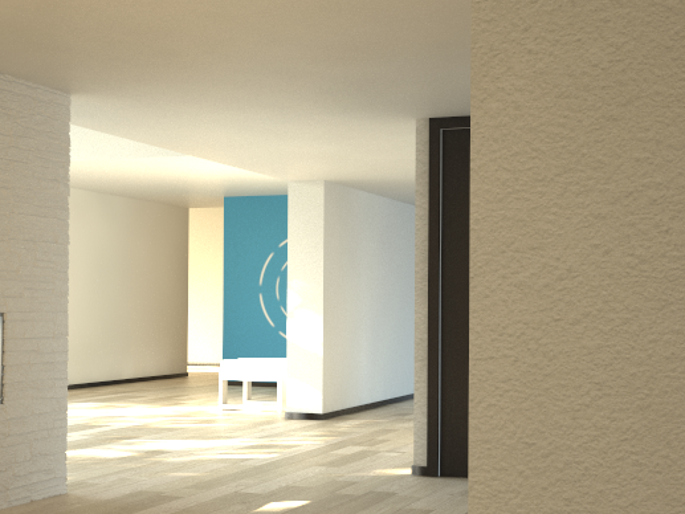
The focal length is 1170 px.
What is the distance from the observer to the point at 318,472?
649 cm

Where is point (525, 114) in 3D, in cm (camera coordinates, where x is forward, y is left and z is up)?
(131, -20, 16)

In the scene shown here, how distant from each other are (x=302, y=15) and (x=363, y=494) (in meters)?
2.55

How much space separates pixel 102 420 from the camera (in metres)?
9.31

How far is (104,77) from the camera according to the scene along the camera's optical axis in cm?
534

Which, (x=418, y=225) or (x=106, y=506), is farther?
(x=418, y=225)

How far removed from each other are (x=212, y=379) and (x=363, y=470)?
27.3 ft

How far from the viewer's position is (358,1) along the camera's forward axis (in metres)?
4.01

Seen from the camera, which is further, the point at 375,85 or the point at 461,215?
the point at 461,215

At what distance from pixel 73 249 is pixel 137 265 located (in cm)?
137

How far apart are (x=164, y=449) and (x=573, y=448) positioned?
6.41 metres

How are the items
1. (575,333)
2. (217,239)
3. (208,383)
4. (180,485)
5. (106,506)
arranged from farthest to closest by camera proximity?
(217,239)
(208,383)
(180,485)
(106,506)
(575,333)

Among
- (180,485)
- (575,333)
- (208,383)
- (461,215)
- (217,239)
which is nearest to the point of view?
(575,333)

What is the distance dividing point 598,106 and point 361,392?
362 inches

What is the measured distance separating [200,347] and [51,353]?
1247 centimetres

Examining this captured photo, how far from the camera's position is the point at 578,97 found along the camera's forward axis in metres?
1.29

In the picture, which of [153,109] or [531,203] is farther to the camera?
[153,109]

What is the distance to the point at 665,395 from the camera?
1245mm

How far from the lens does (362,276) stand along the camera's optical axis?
10.4 meters

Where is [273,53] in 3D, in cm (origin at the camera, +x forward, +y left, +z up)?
(483, 28, 83)

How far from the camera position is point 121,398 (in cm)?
1161

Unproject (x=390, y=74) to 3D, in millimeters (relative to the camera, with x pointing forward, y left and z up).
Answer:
(5254, -211, 809)

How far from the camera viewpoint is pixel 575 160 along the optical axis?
1288mm
